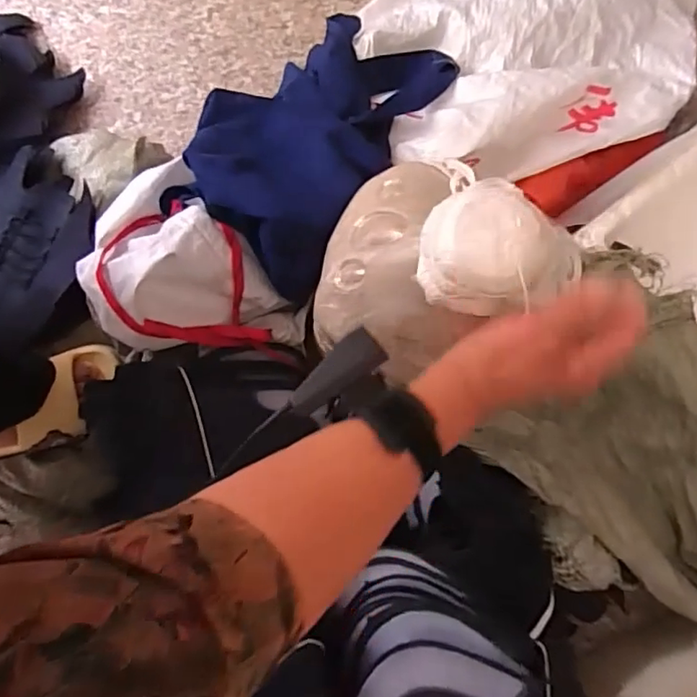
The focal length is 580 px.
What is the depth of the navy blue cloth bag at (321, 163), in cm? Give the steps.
Opposite edges: (443, 54), (283, 297)
Real size: about 33.9 cm
Size in the image = sqrt((443 - 283)^2 + (297 - 54)^2) = 291 px
Depth = focal length * real size / size in the image = 580 * 33.9 / 291 = 67.6 cm
